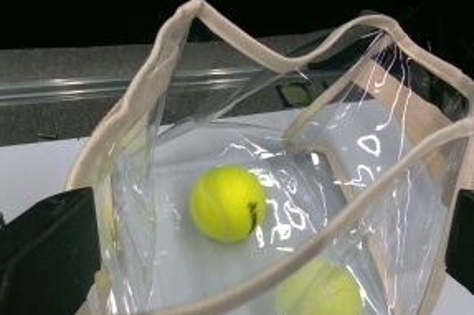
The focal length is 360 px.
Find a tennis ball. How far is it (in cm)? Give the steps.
Pixel: (227, 198)
Opposite edges: (227, 165), (227, 241)
Size in pixels = 241 - 165 = 76 px
True size: about 6.5 cm
Depth = focal length * true size / size in pixels = 360 * 6.5 / 76 = 30.8 cm
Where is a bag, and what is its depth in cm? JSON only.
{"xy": [341, 117], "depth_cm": 43.1}
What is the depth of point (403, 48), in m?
0.32
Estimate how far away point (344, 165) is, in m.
0.40
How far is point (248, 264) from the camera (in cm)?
32.9
